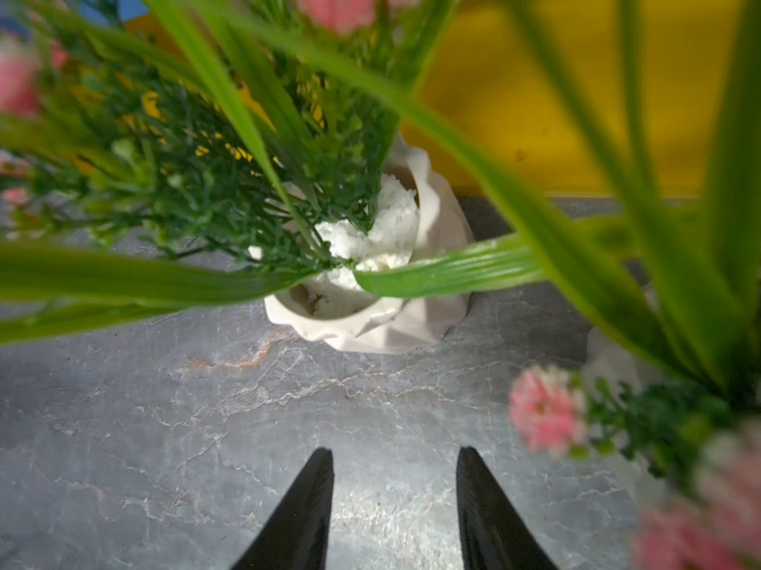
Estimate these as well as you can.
(1) Guess how far the white pot at 394,326 is from the lens. Use cm. Digits only.
Solution: 12.6
